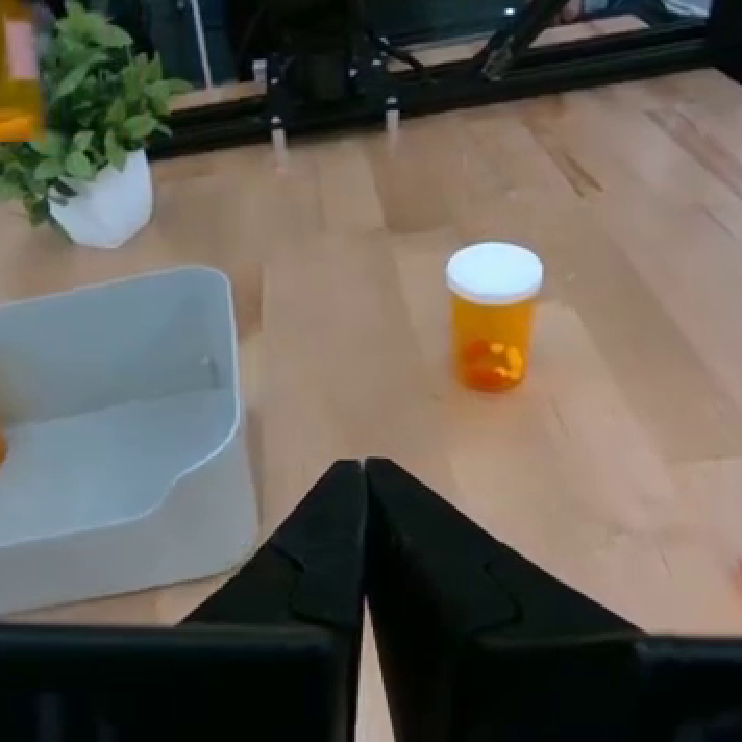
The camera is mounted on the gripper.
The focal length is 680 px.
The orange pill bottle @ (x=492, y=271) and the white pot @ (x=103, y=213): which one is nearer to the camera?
The orange pill bottle

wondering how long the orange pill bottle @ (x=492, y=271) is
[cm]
About 7.6 centimetres

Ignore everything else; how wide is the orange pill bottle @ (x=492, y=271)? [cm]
About 3.8 centimetres

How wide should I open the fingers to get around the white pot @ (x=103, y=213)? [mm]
About 75 millimetres

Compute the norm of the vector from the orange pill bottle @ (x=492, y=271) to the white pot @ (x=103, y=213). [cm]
About 29.7 centimetres

